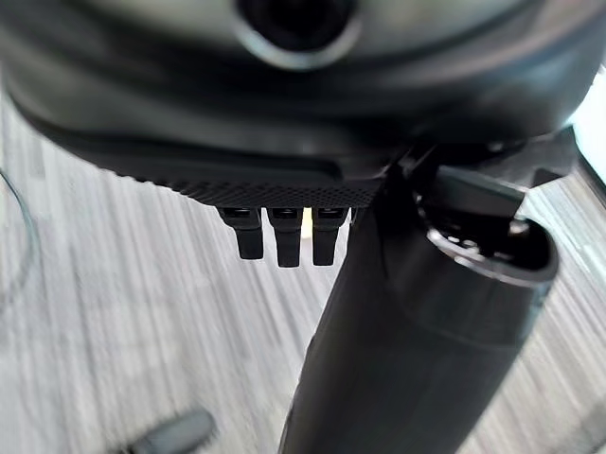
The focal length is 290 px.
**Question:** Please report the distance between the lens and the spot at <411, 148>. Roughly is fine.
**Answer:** 0.06 m.

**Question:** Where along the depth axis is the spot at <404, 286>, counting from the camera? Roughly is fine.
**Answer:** 0.07 m.

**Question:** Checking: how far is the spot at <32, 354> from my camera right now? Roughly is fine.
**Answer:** 0.54 m.

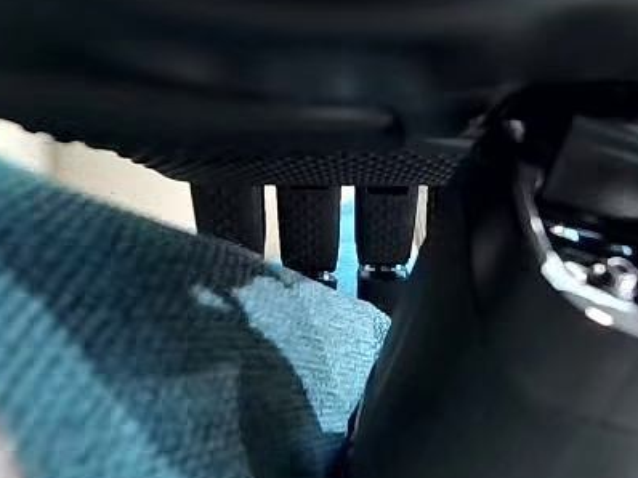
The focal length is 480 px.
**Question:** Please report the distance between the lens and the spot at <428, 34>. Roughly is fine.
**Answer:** 0.05 m.

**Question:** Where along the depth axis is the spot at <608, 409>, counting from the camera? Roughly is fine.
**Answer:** 0.06 m.

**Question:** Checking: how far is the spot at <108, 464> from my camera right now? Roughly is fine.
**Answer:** 0.07 m.

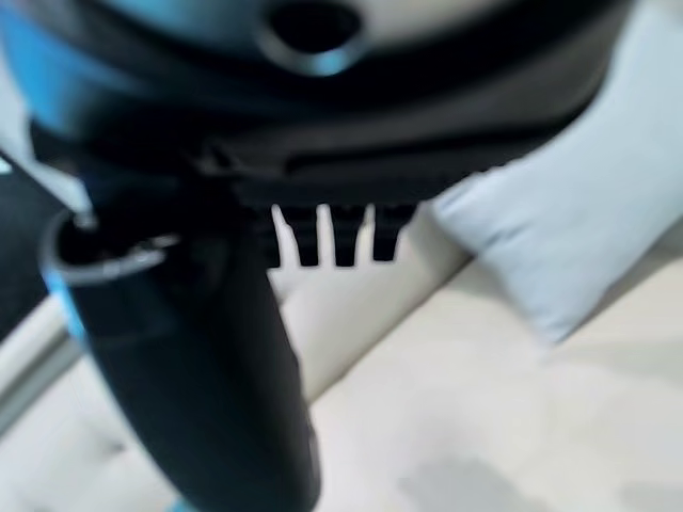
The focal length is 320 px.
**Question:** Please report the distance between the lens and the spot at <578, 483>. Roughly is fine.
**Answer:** 0.24 m.

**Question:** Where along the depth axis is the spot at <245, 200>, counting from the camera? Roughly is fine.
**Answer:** 0.07 m.

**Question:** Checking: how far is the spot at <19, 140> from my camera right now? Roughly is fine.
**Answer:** 0.65 m.

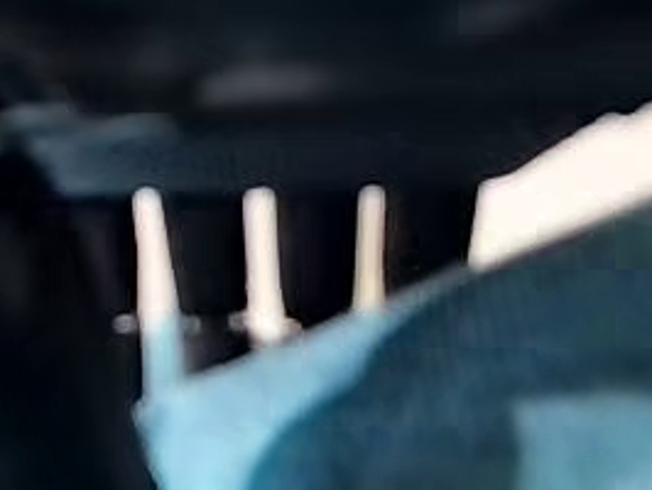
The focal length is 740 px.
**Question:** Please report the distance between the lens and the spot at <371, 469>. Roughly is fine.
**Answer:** 0.09 m.

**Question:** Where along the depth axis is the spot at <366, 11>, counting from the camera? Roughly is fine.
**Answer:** 0.06 m.

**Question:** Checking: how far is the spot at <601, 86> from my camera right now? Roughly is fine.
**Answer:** 0.07 m.

